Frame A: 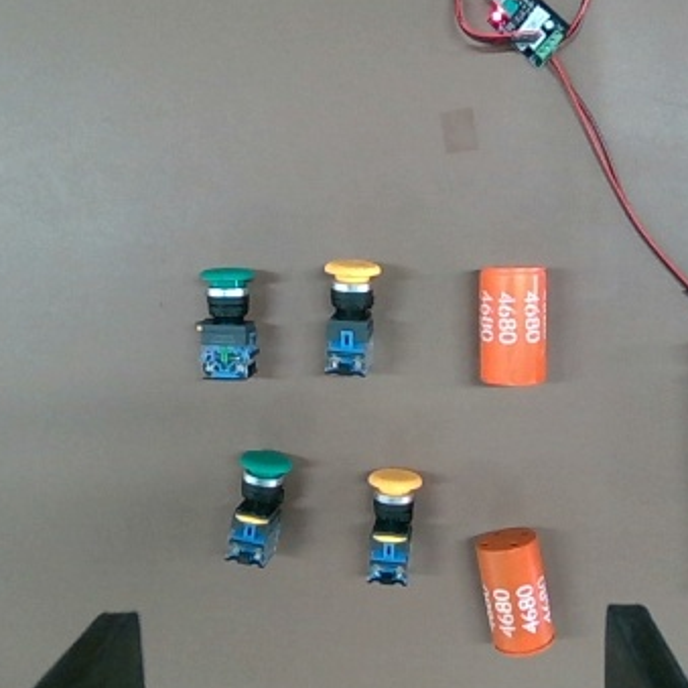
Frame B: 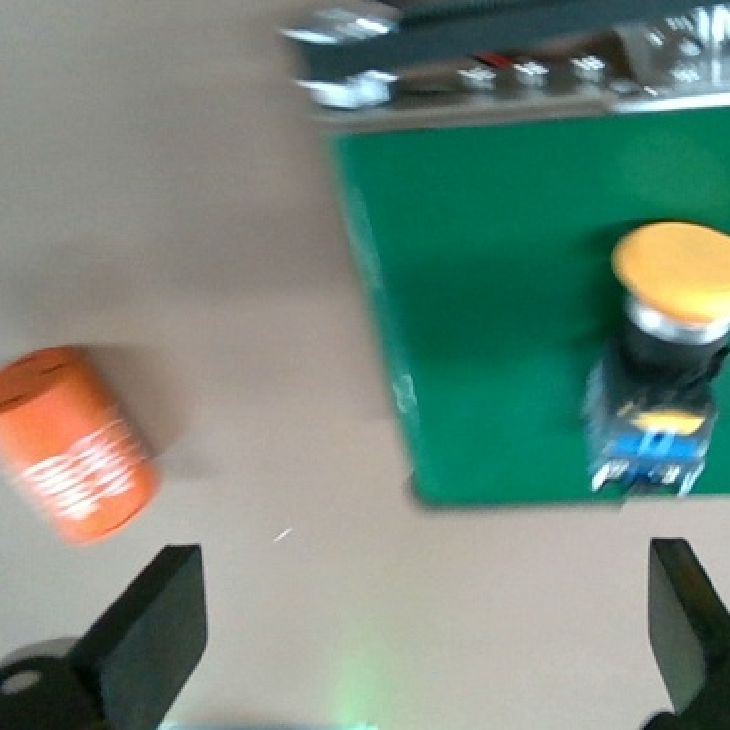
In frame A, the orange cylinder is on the right.
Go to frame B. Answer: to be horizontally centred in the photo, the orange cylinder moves right.
